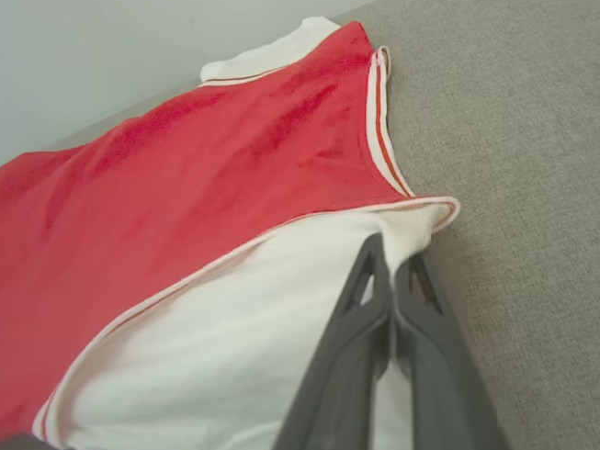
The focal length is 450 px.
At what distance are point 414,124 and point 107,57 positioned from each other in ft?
1.652

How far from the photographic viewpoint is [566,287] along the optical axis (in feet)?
0.614

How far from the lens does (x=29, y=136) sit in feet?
2.434

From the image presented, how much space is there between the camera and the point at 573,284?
186 millimetres

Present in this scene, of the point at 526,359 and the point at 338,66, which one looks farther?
the point at 338,66

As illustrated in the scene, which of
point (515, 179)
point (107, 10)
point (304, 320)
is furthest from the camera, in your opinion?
point (107, 10)

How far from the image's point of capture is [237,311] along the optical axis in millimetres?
142

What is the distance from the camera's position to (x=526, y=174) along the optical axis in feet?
0.744

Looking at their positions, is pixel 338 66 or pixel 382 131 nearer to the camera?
pixel 382 131

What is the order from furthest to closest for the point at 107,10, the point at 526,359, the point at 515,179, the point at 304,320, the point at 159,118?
the point at 107,10
the point at 159,118
the point at 515,179
the point at 526,359
the point at 304,320

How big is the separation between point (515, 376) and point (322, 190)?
0.151 m

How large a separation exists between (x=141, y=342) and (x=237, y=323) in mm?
37

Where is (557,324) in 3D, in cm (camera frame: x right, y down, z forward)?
(11.3, 4.5, 18.2)

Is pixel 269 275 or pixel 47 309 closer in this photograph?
pixel 269 275

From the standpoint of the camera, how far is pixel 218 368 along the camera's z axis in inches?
5.40

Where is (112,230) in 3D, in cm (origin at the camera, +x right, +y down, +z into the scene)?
(-12.6, 0.4, 35.0)

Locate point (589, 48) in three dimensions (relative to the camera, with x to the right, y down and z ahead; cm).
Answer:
(18.4, -11.6, 25.8)

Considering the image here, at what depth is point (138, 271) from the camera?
1.020 ft

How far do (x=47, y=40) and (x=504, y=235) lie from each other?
631 millimetres

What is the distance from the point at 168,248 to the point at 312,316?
0.196 metres

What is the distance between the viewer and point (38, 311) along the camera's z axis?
343mm

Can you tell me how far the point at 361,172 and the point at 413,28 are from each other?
6.28 inches

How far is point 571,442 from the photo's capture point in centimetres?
16.0
